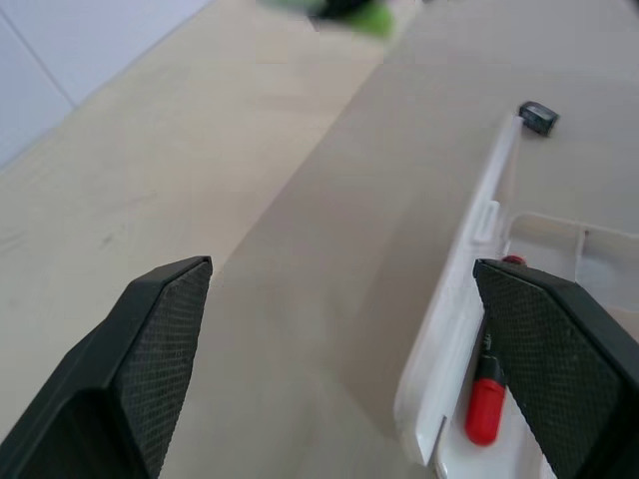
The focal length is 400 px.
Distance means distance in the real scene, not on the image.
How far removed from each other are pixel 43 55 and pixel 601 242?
2.102 ft

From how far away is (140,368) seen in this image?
0.06 metres

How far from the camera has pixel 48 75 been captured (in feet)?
1.65

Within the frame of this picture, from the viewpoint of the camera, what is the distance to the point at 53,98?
1.691 ft

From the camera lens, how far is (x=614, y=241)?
27.7 cm

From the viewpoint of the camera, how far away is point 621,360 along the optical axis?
5.8 centimetres

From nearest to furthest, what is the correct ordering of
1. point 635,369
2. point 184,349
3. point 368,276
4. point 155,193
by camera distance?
point 635,369 < point 184,349 < point 368,276 < point 155,193

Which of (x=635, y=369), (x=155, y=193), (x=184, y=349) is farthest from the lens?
(x=155, y=193)

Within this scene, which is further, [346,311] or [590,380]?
[346,311]

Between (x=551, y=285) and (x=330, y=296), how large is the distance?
0.23 meters

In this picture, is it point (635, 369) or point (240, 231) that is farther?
point (240, 231)

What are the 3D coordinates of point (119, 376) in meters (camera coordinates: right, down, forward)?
(-0.029, 0.020, 0.057)

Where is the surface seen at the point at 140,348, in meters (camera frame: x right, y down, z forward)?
(-0.028, 0.017, 0.061)

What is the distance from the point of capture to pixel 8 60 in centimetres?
46.6

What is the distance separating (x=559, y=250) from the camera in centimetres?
28.2

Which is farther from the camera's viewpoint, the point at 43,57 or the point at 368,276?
the point at 43,57

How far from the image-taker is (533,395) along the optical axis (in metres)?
0.08

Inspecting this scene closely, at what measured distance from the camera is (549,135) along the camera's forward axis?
36.0cm

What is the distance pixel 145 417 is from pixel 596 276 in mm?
298

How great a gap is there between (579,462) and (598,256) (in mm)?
262

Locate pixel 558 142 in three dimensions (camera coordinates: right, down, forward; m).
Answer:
(0.216, -0.089, 0.352)

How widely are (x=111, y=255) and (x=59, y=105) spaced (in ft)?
0.97

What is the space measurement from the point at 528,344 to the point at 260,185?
0.34m
